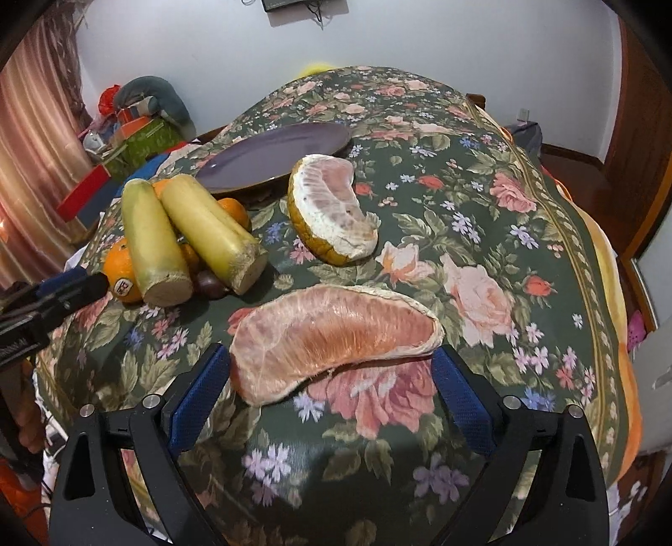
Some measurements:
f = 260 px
Comparing the plate near <273, 156> and the small dark round fruit near <208, 282>, the more distant object is the plate.
Looking at the peeled pink pomelo segment near <332, 340> and pixel <148, 111>, what sits nearer the lens is the peeled pink pomelo segment near <332, 340>.
Looking through the camera, pixel <455, 364> is about 3.5 inches away.
Along the camera's viewing axis, pixel <171, 113> is 45.9 inches out.
In this photo, of pixel <242, 249> and pixel <331, 485>, the more distant one is pixel <242, 249>.
The range from the camera to pixel <178, 364> is 5.0 inches.
The range from the camera to pixel <503, 292> is 5.4 inches.
